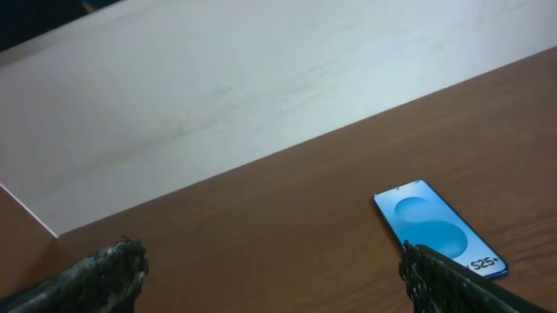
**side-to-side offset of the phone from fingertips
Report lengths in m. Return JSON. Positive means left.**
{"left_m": -0.174}

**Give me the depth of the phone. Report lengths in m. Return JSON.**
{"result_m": 0.337}

